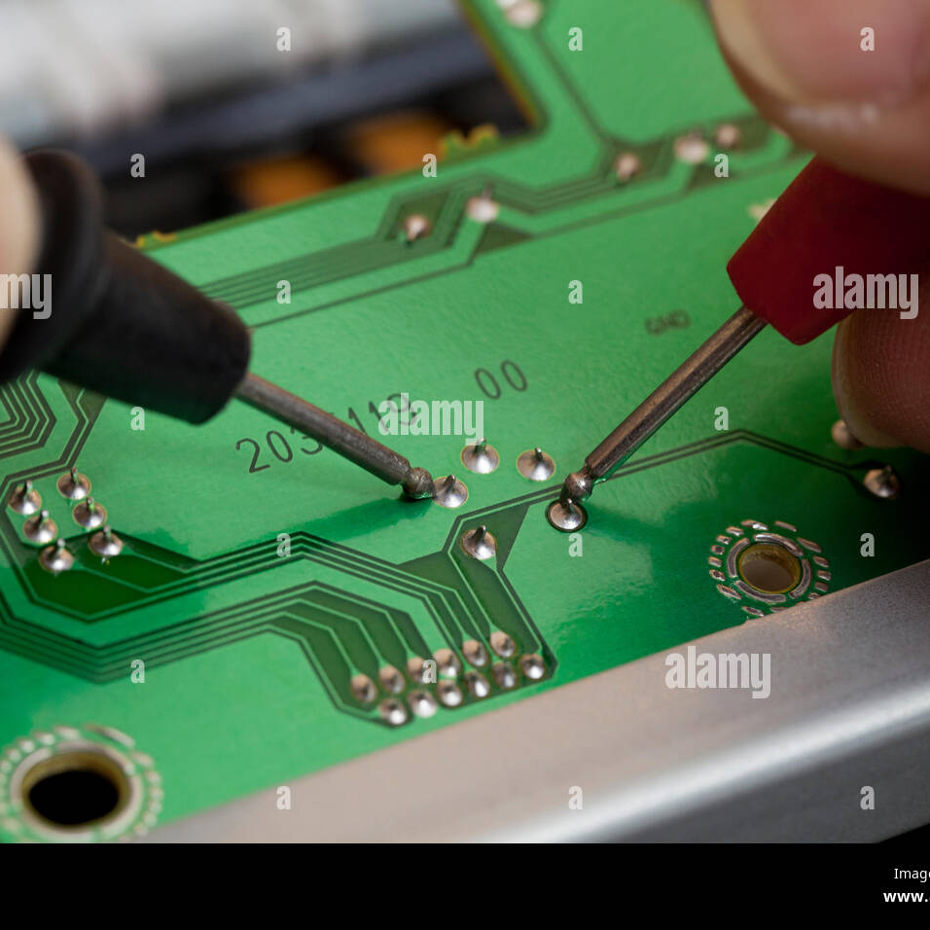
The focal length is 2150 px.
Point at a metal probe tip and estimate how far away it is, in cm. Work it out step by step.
Location: (653, 413)
Edges: (549, 518), (751, 312)
Size in the image = √((751 − 549)² + (518 − 312)²) = 289 px
True size ≈ 2.2 cm
Distance from the camera = focal length × true size / size in the image = 2150 × 2.2 / 289 = 16.4 cm
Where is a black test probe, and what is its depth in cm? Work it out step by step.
Location: (152, 329)
Edges: (42, 257), (429, 496)
Size in the image = √((429 − 42)² + (496 − 257)²) = 455 px
True size ≈ 3.0 cm
Distance from the camera = focal length × true size / size in the image = 2150 × 3.0 / 455 = 14.2 cm
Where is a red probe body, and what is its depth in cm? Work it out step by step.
Location: (785, 293)
Edges: (546, 513), (911, 194)
Size in the image = √((911 − 546)² + (513 − 194)²) = 485 px
True size ≈ 3.5 cm
Distance from the camera = focal length × true size / size in the image = 2150 × 3.5 / 485 = 15.5 cm
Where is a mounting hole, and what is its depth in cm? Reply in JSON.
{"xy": [76, 790], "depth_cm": 14.8}
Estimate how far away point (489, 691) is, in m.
0.151
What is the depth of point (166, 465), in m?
0.163
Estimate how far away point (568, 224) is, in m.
0.181
